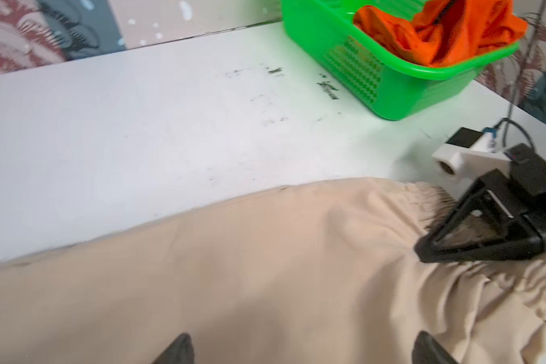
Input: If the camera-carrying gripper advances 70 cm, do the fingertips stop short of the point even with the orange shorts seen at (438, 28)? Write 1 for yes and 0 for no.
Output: 0
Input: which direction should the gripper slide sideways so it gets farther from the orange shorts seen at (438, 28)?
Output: left
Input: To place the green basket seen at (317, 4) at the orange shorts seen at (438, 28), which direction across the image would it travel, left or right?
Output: right
